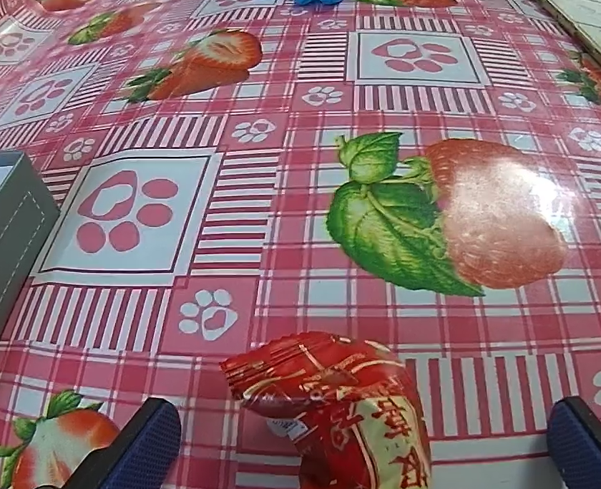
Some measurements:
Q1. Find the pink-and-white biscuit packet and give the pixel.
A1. No pink-and-white biscuit packet in view, so I can't say.

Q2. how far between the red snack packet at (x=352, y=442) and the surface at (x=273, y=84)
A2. 18 centimeters

